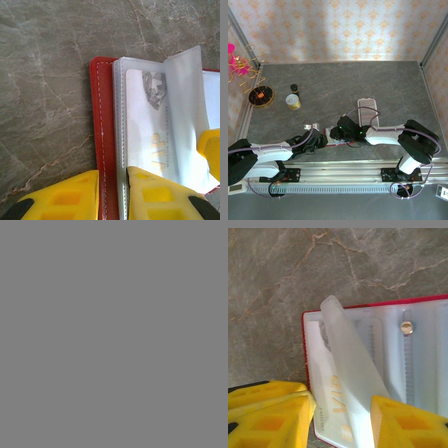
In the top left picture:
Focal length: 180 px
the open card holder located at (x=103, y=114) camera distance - 9 centimetres
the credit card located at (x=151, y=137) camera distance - 10 centimetres
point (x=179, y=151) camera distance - 11 centimetres
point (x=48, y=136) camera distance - 9 centimetres
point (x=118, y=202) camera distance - 9 centimetres
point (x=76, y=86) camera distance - 9 centimetres
